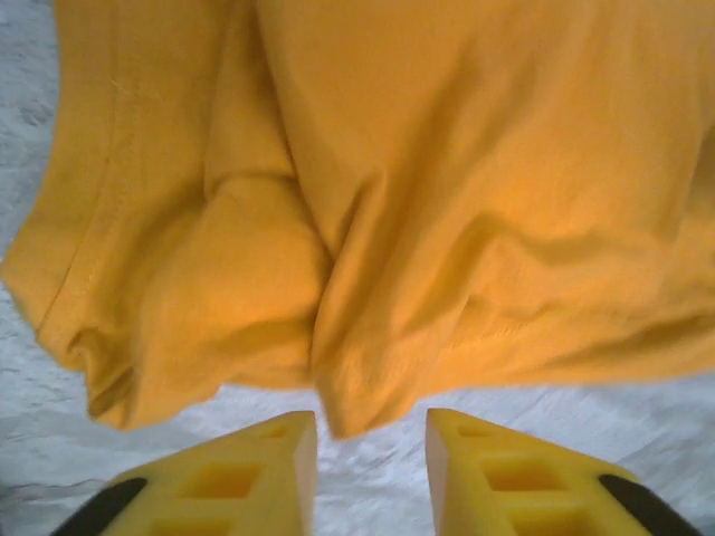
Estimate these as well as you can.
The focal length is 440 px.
distance left right from fingers to the cloth near column 381, row 206 (centimeters)?
Right by 0.4 cm.

Is the cloth near column 381, row 206 beyond where the jaws end up after a 10 cm advance along their pointing direction?
No.

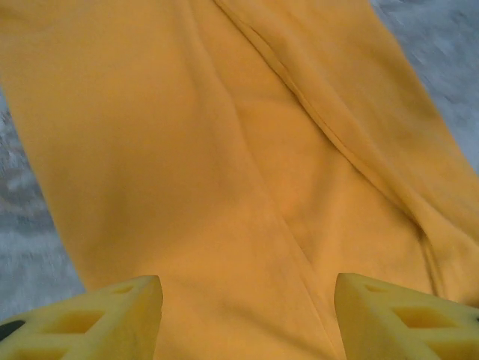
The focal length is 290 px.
Is the cloth near column 245, row 151 beyond where the jaws end up after a 20 cm advance along their pointing direction?
No.

